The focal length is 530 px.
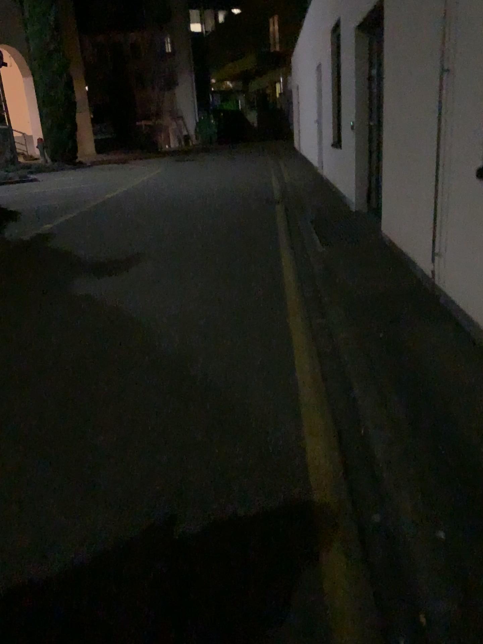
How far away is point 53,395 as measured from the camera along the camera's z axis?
2.86m

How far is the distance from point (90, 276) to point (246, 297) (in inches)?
62.5

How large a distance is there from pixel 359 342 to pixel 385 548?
1.66 meters

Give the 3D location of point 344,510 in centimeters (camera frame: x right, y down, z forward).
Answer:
(38, 71, 193)

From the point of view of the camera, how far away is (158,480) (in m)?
2.12

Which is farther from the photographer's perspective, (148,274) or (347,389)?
(148,274)

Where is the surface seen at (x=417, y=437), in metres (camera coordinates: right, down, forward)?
(0.74, 0.52, 2.24)

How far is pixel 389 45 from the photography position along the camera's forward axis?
4199mm

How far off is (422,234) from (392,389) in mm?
1610

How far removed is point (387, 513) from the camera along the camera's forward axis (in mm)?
1843

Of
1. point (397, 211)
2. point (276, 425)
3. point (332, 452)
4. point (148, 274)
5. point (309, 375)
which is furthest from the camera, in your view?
point (148, 274)

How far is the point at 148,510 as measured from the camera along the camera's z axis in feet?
6.40

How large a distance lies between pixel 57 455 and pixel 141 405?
50 centimetres

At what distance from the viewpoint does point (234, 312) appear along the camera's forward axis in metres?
3.92

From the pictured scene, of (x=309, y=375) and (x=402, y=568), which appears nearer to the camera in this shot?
(x=402, y=568)

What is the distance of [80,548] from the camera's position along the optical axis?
1.80 meters

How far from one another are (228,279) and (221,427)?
2.35 meters

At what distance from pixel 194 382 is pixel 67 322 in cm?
142

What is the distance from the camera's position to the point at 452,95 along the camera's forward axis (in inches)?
120

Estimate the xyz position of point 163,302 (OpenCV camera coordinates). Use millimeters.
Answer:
(-606, -103, 4195)

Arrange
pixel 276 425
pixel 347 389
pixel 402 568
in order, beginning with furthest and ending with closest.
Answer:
pixel 347 389 → pixel 276 425 → pixel 402 568

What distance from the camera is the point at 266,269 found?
16.0 feet

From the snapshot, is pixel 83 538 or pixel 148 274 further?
pixel 148 274
